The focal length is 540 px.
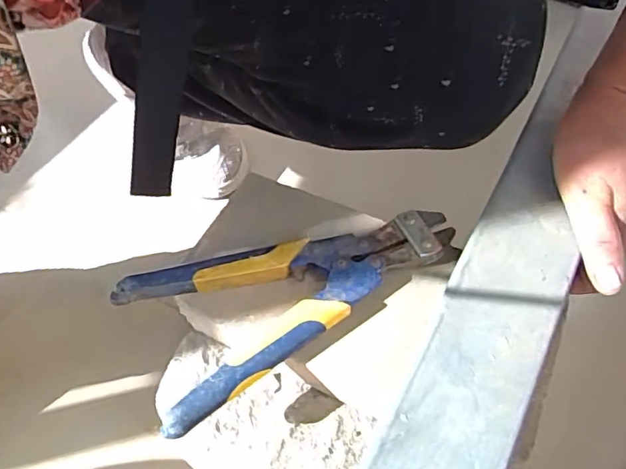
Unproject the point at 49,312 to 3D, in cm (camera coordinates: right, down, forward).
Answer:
(-25.6, 7.6, 52.3)

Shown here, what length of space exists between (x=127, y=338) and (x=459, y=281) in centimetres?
34.9

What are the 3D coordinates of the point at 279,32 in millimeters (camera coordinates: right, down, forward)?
(-19, -115, 305)

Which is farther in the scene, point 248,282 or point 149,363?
point 149,363

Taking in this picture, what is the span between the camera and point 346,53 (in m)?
0.292

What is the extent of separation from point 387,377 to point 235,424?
0.096 metres

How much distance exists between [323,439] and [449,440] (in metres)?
0.095

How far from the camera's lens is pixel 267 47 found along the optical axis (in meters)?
0.312

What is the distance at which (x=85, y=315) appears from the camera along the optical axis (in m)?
0.524

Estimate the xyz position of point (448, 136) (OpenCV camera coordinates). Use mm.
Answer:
(80, -57, 316)

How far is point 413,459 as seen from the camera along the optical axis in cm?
23.5

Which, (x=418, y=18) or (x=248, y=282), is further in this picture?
(x=248, y=282)

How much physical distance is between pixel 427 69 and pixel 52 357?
43.0cm

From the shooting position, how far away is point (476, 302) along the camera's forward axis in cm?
27.4

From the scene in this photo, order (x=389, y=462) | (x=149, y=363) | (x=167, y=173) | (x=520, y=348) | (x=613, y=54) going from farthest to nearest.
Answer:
(x=149, y=363) → (x=167, y=173) → (x=613, y=54) → (x=520, y=348) → (x=389, y=462)

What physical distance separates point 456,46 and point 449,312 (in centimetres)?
13.4

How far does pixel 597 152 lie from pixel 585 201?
1.03 inches

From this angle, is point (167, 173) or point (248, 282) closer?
point (248, 282)

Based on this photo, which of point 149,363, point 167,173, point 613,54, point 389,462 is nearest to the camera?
point 389,462

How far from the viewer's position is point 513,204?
306mm

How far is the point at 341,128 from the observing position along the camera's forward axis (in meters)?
0.332

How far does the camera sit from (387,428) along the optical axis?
243 millimetres

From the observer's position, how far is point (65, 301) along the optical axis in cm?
52.9
